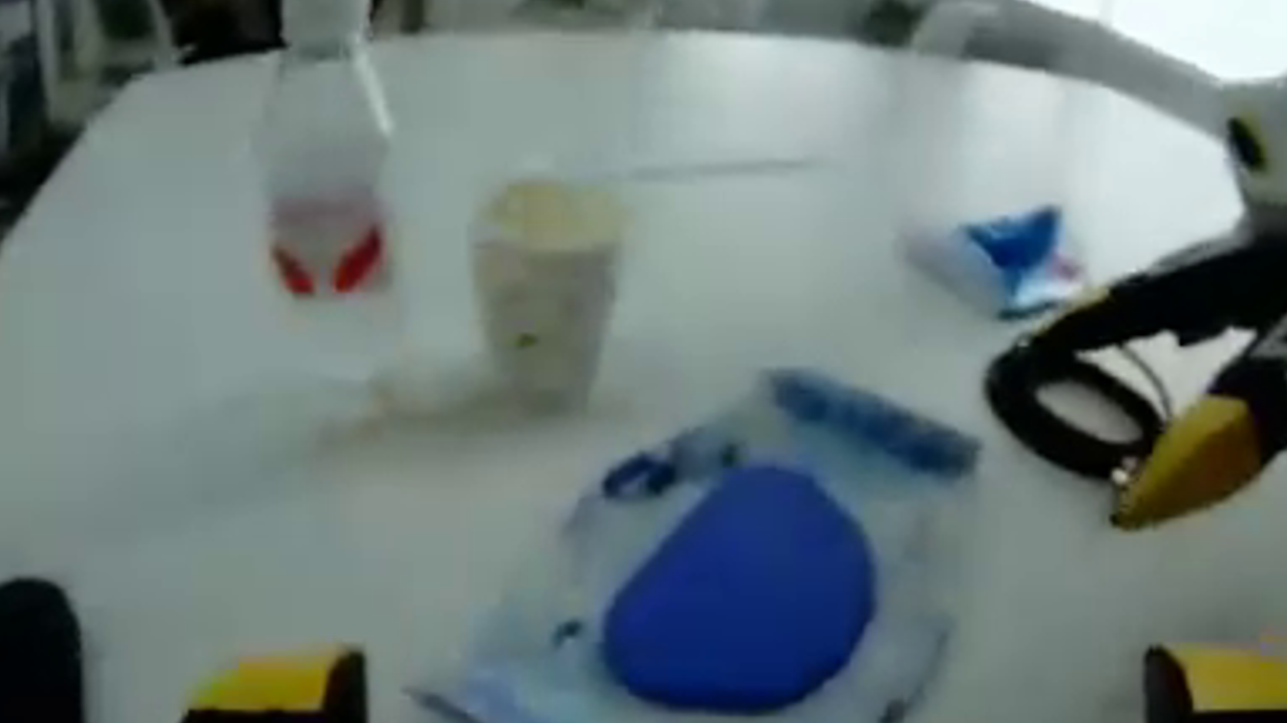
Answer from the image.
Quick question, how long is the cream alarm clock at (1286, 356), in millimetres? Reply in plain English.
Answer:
I can't find the cream alarm clock in this picture.
The cup at (546, 284) — how long is it, in millimetres? Reply in plain English.
Answer:
Approximately 95 mm.
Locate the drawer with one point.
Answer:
This photo doesn't show any drawer.
